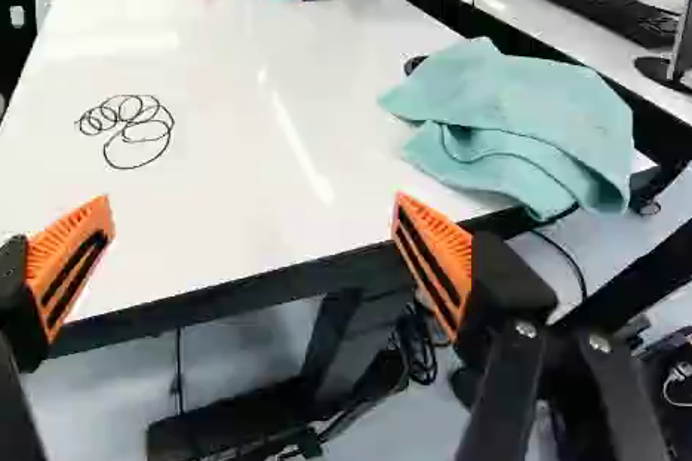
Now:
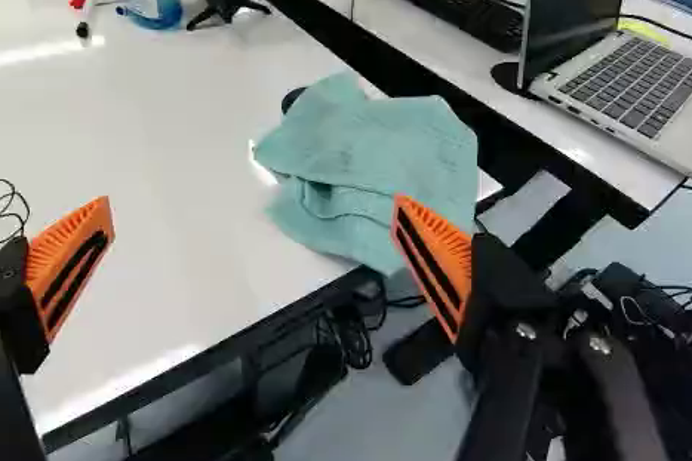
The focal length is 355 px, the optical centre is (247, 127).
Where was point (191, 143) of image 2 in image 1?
[317, 88]
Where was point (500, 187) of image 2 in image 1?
[653, 164]
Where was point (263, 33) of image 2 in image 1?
[378, 10]
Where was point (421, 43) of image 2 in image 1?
[552, 31]
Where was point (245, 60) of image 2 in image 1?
[363, 28]
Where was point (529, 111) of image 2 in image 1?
[678, 101]
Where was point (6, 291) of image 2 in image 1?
on the gripper
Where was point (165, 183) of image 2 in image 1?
[295, 116]
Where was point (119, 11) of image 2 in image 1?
out of view
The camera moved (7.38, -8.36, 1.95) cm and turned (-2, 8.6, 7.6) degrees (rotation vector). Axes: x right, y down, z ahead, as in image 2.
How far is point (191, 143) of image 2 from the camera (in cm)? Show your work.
In image 1: (317, 88)
Lens distortion: small
Corrected for the turn = (317, 88) rotated by (2, -8.6, -7.6) degrees = (257, 71)
Disparity in y = 71 - 143 = -72 px
Pixels from centre = 71 - 127 = -56 px
Depth = (focal length * move down - pixels from centre * move ahead) / disparity = (355 * (-8.36) - (-56) * 1.95) / (-72) = (-2967.8 - (-109.2)) / (-72) = -2858.6 / (-72) = 39.7 cm
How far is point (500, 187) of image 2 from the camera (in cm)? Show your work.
In image 1: (653, 164)
Lens distortion: too large to triangulate
Depth: about 35.2 cm
